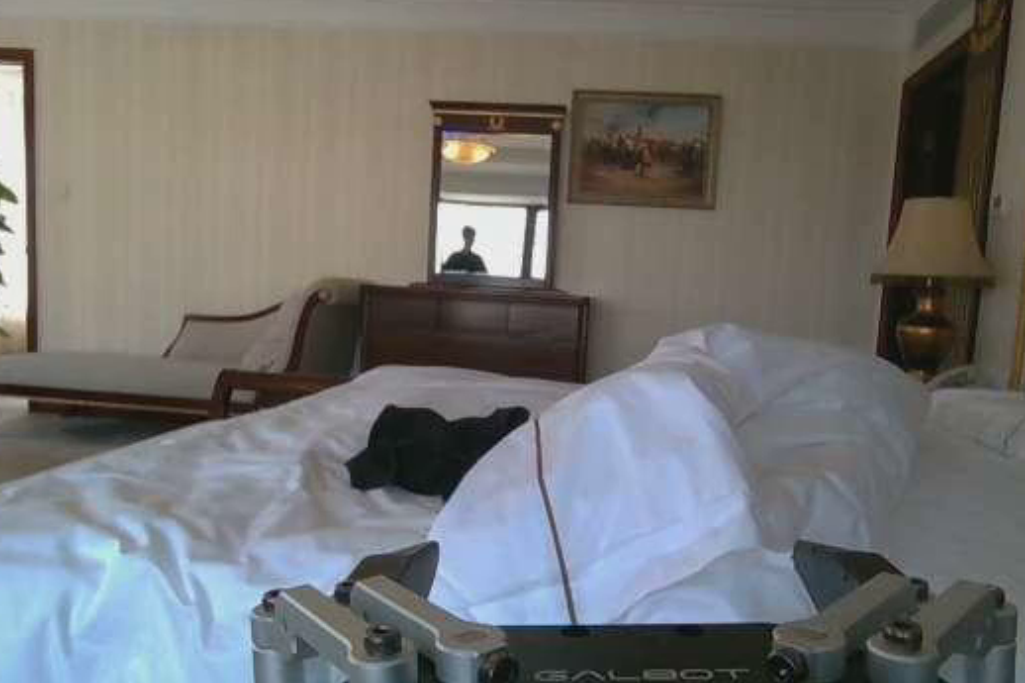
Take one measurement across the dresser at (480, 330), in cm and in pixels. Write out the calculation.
Physical span ≈ 111.8 cm
Endpoints: (361, 324), (586, 337)
Apparent span = sqrt((586 - 361)^2 + (337 - 324)^2) = 225 px
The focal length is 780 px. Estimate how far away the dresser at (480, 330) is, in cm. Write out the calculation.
Depth = focal length * physical span / apparent span = 780 * 111.8 / 225 = 387.6 cm
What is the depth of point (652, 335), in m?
4.237
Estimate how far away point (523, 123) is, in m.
4.125
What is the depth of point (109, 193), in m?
4.364
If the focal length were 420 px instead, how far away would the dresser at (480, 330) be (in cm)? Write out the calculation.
Depth = focal length * physical span / apparent span = 420 * 111.8 / 225 = 208.7 cm
